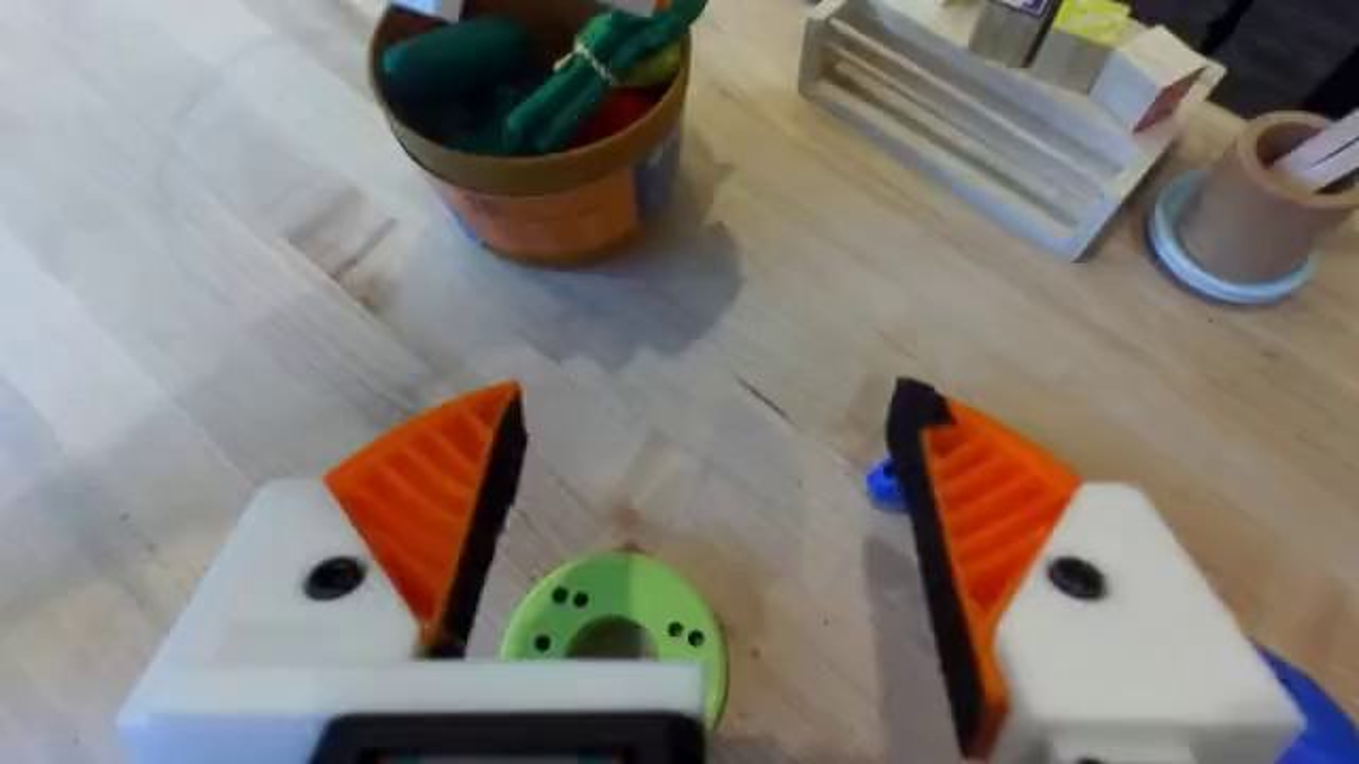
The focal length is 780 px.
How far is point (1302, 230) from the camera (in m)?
0.346
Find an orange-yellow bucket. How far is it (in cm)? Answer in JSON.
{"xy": [555, 209], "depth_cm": 34.0}
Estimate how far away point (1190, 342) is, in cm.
38.1
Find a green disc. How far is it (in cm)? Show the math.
Pixel: (610, 597)
Edges: (530, 592), (725, 658)
Size in the image = sqrt((725 - 530)**2 + (658 - 592)**2) = 206 px
True size ~ 8.0 cm
Depth = focal length * true size / size in the image = 780 * 8.0 / 206 = 30.3 cm
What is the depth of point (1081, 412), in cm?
36.5
